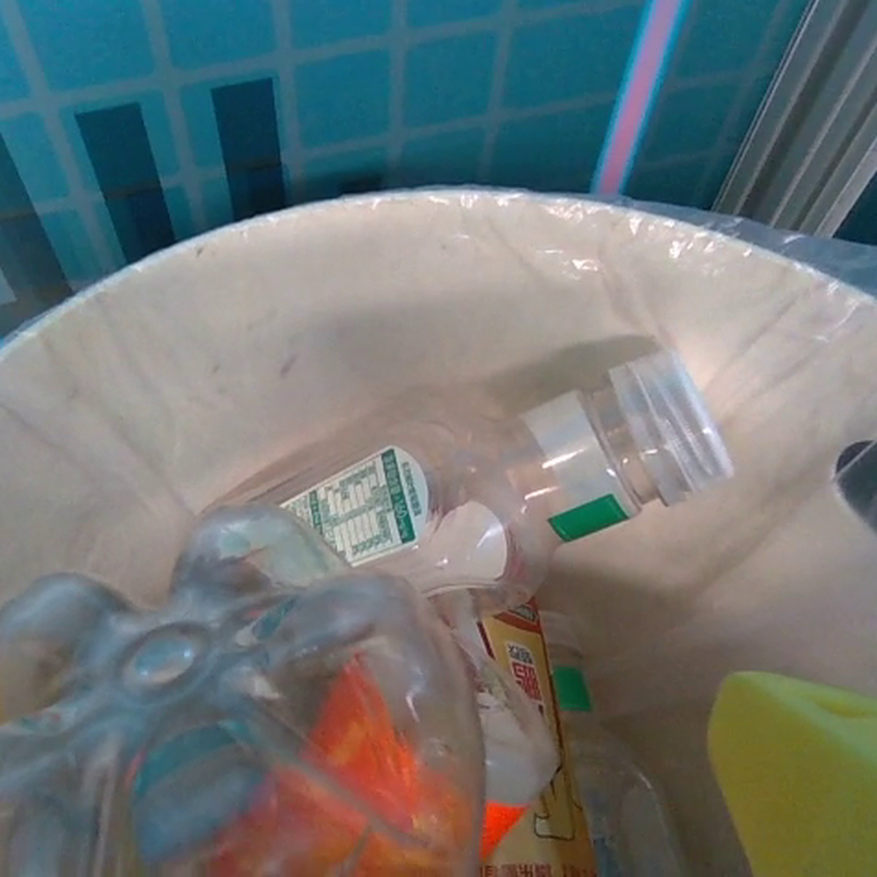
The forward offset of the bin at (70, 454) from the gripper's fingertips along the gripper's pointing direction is 9.1cm.
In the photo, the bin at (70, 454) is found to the left of the gripper.
